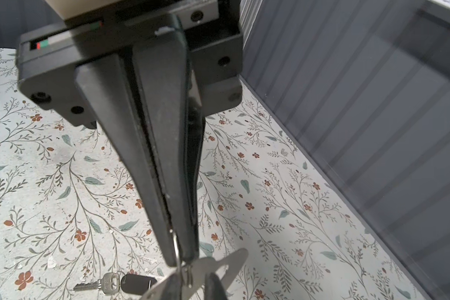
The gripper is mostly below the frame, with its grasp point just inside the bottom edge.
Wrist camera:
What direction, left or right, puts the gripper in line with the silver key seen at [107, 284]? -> Left for the silver key seen at [107, 284].
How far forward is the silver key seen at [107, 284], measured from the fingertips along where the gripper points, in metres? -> Around 0.143 metres to go.
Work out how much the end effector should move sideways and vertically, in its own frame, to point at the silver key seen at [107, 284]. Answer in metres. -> Move the gripper 0.105 metres left and 0.197 metres down.
